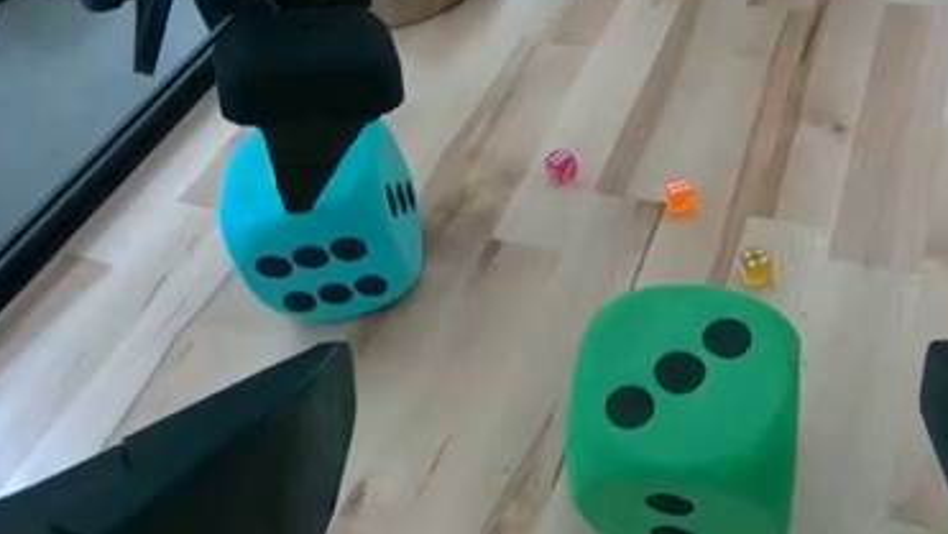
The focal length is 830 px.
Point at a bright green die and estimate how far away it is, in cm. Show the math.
Pixel: (683, 412)
Opposite edges: (571, 418), (795, 428)
Size in the image = √((795 − 571)² + (428 − 418)²) = 224 px
Physical size ≈ 7.5 cm
Depth = focal length × physical size / size in the image = 830 × 7.5 / 224 = 27.8 cm
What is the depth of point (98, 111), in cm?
231.6
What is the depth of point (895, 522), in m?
0.316
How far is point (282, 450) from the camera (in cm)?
8.5
